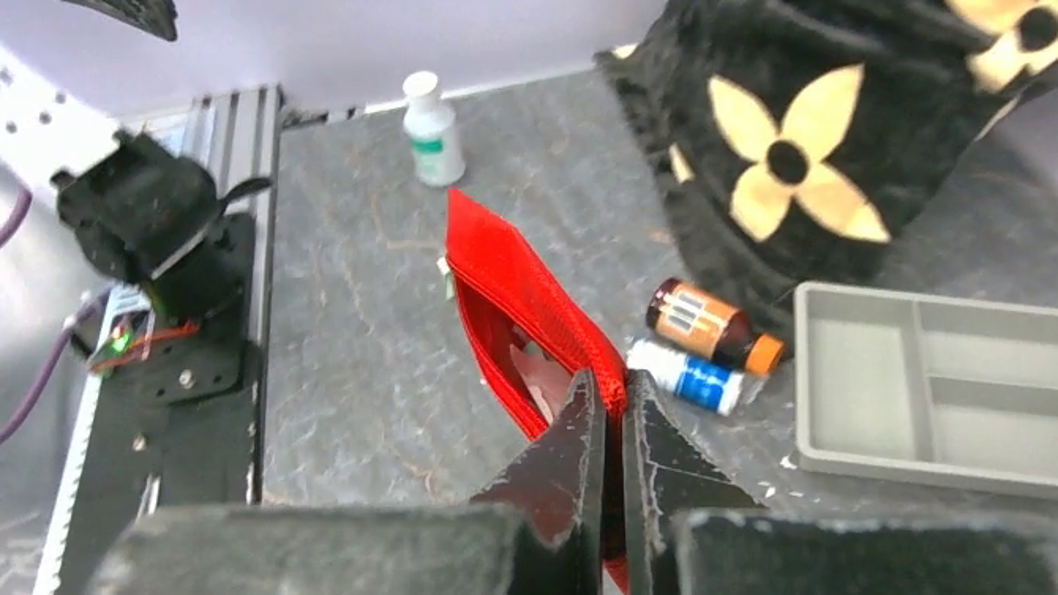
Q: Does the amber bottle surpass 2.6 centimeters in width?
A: Yep.
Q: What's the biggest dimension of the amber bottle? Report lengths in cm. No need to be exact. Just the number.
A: 10
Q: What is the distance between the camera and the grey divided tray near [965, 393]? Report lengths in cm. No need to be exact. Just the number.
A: 48
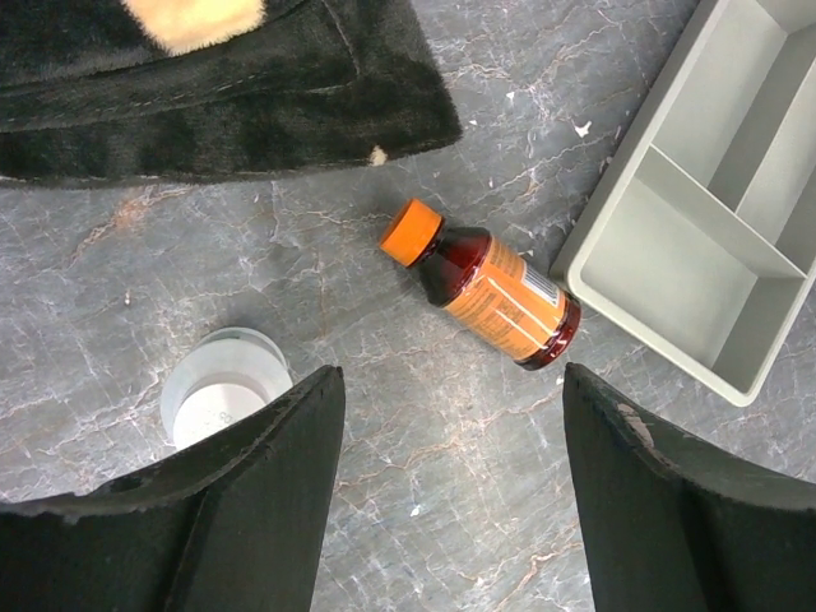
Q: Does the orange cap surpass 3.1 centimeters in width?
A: Nope.
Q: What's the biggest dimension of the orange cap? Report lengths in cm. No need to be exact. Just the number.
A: 3
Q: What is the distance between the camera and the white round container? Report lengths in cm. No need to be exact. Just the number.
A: 17
